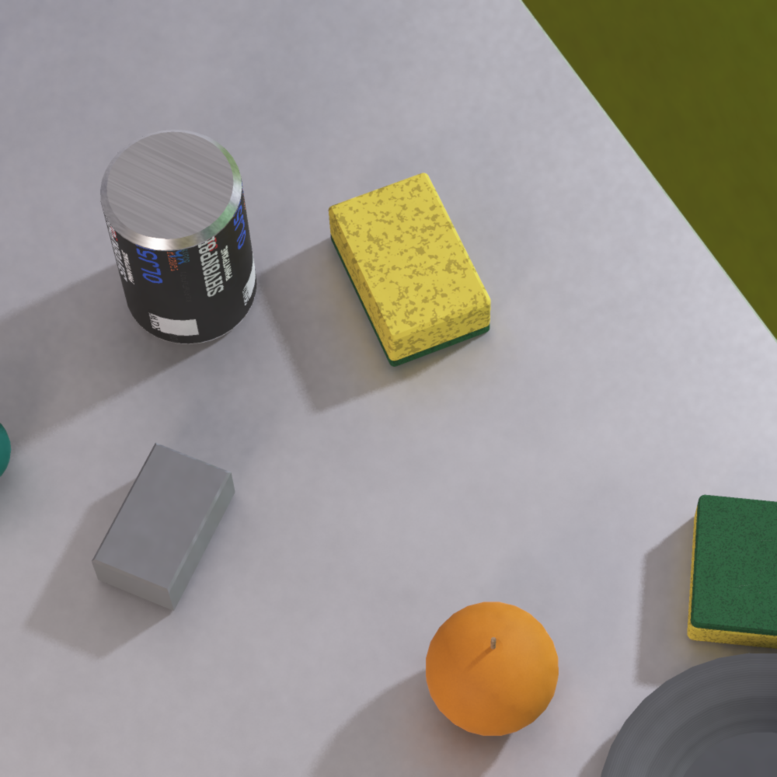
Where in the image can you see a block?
(164, 526)

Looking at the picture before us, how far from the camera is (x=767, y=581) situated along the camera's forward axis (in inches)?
44.79

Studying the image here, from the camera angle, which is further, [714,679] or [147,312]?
[147,312]

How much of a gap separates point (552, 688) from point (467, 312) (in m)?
0.221

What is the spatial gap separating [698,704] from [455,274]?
269 millimetres

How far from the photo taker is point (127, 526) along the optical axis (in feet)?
3.794

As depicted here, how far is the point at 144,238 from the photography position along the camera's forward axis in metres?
1.141

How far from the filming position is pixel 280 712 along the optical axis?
1.137 metres

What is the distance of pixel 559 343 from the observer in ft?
4.041

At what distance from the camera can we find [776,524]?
3.780ft

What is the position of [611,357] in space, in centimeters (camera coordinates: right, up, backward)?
(12.3, 1.7, -122.7)

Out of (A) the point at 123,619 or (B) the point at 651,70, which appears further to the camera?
(B) the point at 651,70

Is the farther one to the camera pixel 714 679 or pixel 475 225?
pixel 475 225

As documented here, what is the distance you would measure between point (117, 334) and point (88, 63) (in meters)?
0.187

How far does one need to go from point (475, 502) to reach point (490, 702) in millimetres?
140

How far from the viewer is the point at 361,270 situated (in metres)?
1.217

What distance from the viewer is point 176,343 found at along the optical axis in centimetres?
123.7

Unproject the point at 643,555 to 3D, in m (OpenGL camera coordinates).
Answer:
(0.135, -0.088, -1.172)
